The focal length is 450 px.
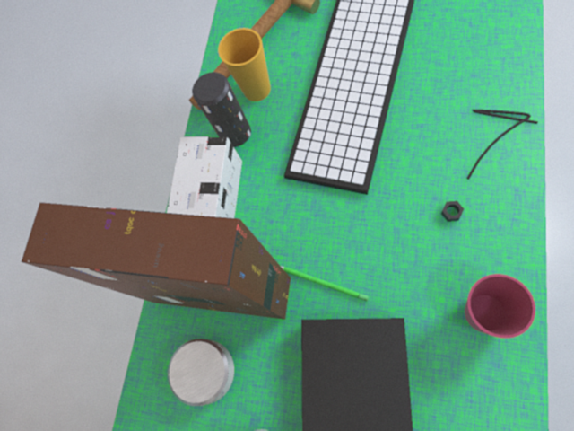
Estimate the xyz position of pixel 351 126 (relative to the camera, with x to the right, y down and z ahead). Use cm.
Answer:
(9.9, -13.7, 69.9)

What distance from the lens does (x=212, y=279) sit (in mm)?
382

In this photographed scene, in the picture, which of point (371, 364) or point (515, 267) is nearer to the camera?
point (371, 364)

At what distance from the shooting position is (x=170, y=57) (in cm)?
190.0

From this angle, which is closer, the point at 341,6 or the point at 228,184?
the point at 228,184

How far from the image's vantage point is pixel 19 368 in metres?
1.58

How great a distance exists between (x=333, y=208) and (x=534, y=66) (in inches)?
14.92

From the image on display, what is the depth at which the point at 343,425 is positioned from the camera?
546 mm

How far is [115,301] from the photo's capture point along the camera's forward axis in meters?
1.60

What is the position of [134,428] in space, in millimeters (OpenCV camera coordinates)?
(-211, 294, 627)

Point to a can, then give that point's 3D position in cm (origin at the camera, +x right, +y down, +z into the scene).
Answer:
[221, 108], at (-9.0, -14.9, 63.2)

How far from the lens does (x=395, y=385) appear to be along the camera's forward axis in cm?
55.1

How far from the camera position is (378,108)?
701mm

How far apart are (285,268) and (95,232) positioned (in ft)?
0.99

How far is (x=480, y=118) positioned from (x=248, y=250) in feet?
1.48

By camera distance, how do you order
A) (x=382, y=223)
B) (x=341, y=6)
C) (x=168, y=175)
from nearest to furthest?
(x=382, y=223) < (x=341, y=6) < (x=168, y=175)

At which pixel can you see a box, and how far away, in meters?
[160,258], 0.396 meters

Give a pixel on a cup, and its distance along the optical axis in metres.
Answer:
(500, 306), 0.594 metres

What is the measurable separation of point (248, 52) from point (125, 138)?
123.8cm

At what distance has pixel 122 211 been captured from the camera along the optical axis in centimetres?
41.7
